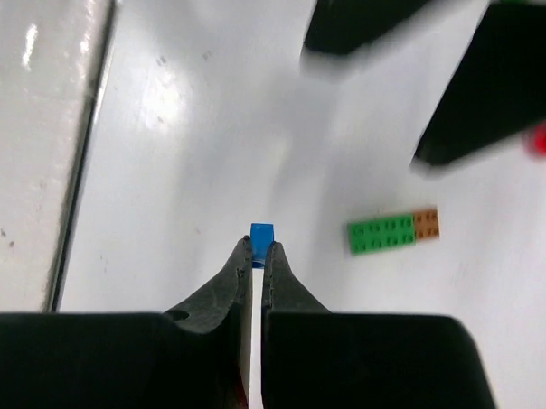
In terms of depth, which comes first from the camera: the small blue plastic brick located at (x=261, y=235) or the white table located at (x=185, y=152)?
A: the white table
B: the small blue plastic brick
B
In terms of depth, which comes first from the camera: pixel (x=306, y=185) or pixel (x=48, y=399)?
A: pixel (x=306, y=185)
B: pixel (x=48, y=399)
B
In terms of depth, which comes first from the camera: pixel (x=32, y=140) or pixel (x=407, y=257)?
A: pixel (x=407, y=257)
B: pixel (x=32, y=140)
B
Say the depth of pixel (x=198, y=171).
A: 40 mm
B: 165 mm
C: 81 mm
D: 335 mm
D
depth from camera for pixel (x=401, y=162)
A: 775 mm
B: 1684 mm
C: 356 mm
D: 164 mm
C
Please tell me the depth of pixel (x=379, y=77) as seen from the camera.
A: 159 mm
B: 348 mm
B
